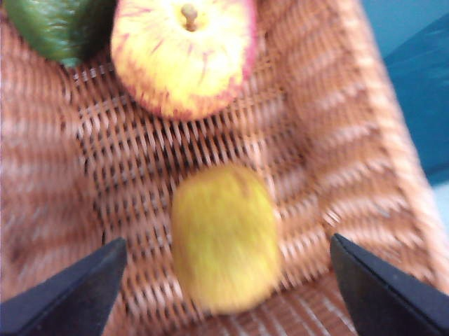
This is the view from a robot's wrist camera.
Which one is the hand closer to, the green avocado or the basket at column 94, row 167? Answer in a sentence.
Of the green avocado and the basket, the fingers are closer to the basket.
